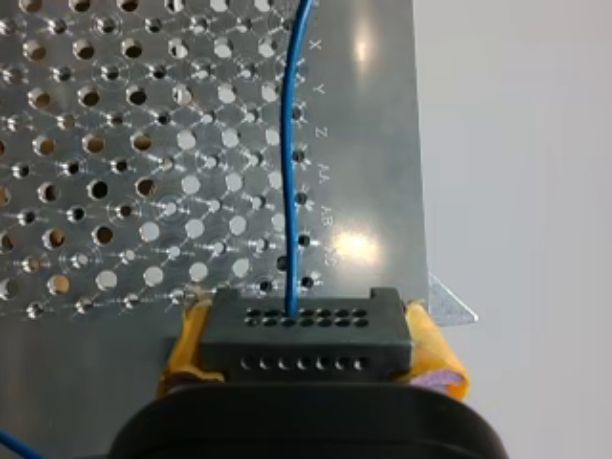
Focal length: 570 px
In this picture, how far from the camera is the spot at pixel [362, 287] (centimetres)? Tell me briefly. I'd say 28.0 cm.
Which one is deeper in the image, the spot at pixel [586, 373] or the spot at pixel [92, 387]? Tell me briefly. the spot at pixel [586, 373]
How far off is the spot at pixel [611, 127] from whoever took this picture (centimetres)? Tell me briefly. Around 33.3 cm.
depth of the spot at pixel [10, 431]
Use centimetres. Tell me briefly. The camera is 24.6 cm from the spot at pixel [10, 431].
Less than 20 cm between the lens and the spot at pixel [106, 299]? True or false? false
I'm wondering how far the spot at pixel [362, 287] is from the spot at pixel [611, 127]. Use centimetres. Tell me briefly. Just about 17.8 cm.
